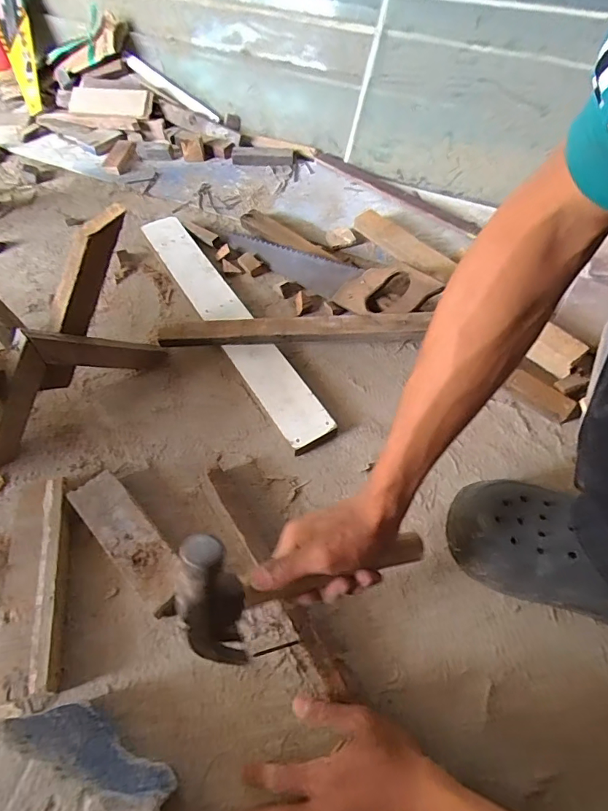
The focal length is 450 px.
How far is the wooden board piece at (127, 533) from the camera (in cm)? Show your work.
Endpoints: (86, 482), (170, 596)
Physical size ≈ 15.5 cm
Size in the image = √((170 - 86)² + (596 - 482)²) = 142 px
Distance = focal length · physical size / size in the image = 450 · 15.5 / 142 = 49.1 cm
